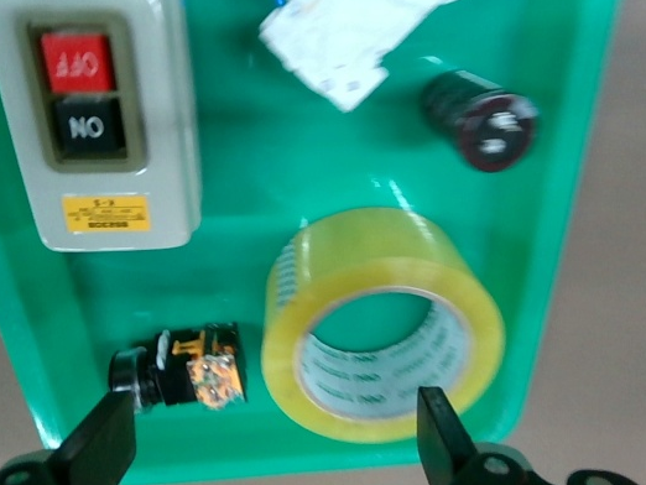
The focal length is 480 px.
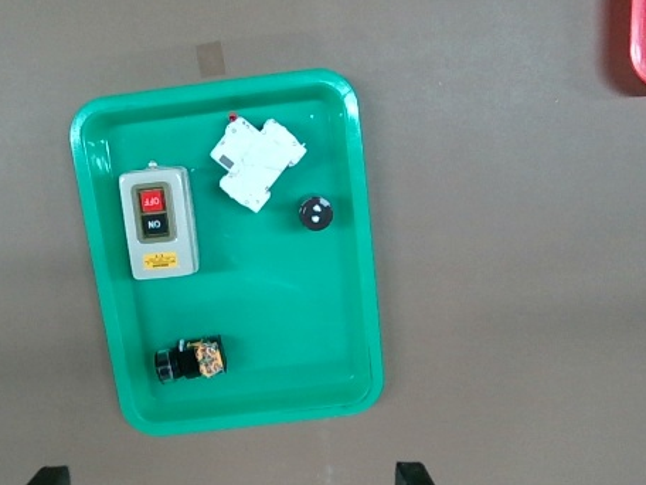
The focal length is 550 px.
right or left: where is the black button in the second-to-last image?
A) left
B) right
B)

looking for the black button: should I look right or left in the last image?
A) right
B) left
B)

